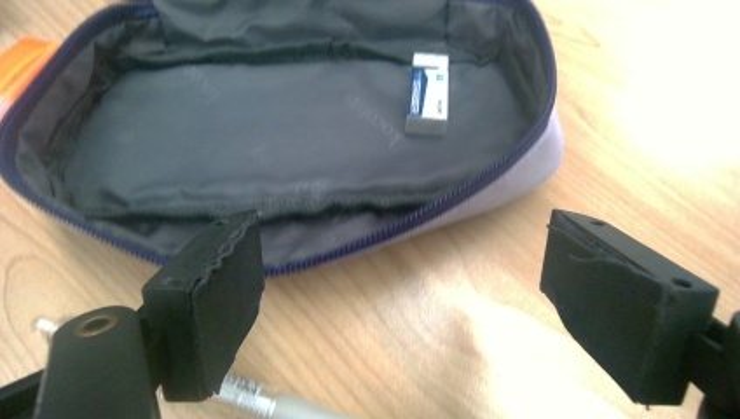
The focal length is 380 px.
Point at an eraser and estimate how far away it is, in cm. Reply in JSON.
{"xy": [428, 93], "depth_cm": 17.0}
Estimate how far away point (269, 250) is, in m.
0.138
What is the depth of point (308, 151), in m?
0.167
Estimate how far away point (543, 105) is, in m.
0.130
